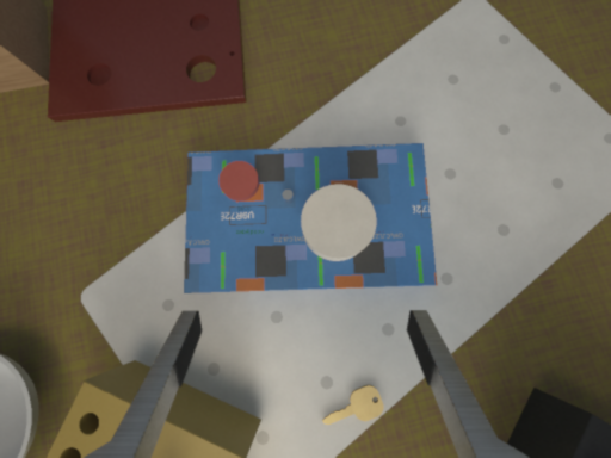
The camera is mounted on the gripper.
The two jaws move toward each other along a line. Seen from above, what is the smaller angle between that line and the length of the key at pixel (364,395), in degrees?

22

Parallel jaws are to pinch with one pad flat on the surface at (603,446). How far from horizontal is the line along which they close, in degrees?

90

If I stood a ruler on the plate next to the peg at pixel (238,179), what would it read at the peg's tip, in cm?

0.7

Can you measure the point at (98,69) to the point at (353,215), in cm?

24.3

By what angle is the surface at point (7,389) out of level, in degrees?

0

